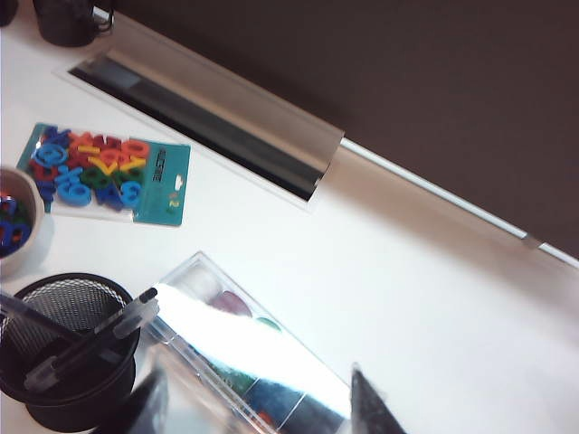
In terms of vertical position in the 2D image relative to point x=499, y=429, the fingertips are further up.
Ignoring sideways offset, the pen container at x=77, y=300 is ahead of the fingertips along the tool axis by 16.6 cm.
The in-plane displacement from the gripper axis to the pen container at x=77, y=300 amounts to 15.8 cm left and 13.5 cm down.
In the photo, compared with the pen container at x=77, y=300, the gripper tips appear lower.
